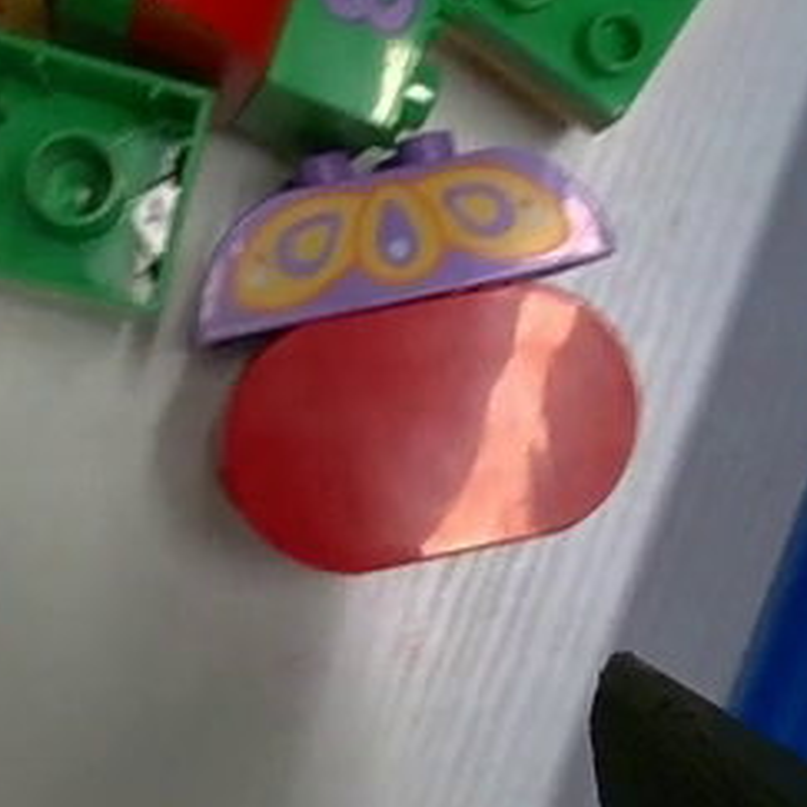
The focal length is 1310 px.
A curtain drawn sideways across the camera's view hides the small green studded plastic brick at (78, 151) sooner than the purple lego at (416, 227). Was it drawn from the left or right? Answer in JSON. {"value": "left"}
Exchanging the purple lego at (416, 227) with the small green studded plastic brick at (78, 151), does the small green studded plastic brick at (78, 151) travel toward the image's left or right side? Answer in JSON. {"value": "right"}
